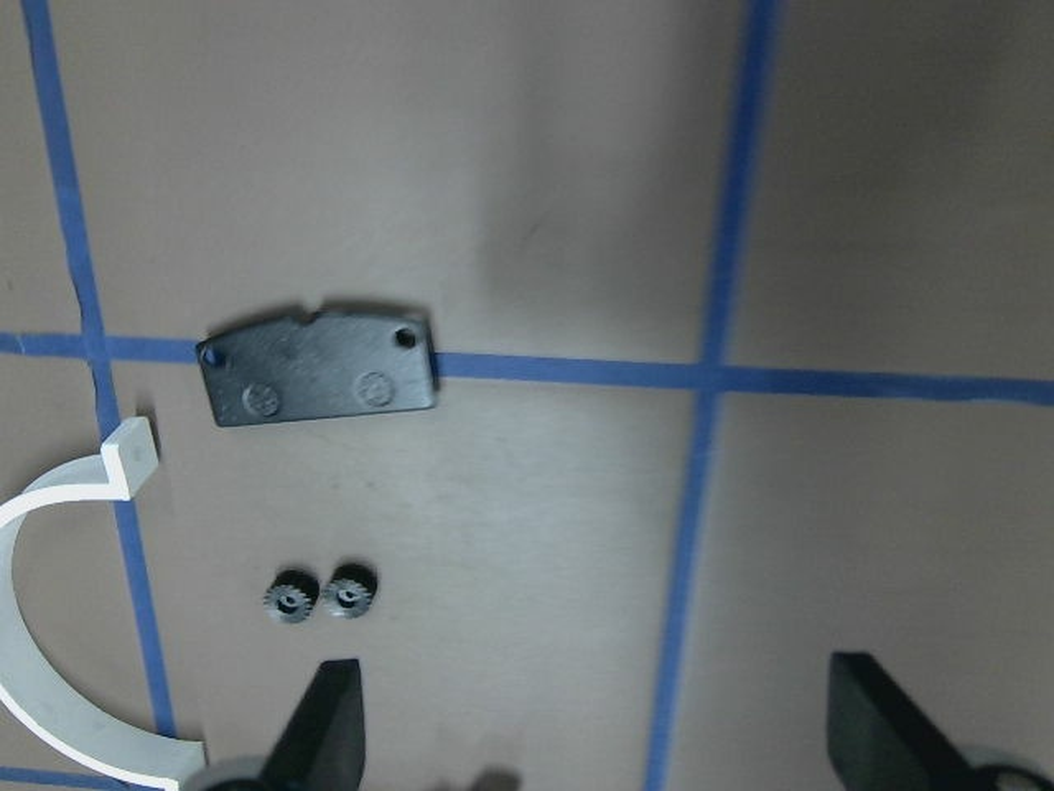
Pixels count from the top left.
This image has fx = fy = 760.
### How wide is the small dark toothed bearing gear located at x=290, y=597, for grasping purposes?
About 0.8 inches.

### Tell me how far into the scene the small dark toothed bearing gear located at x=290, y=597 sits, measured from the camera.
About 13.2 inches.

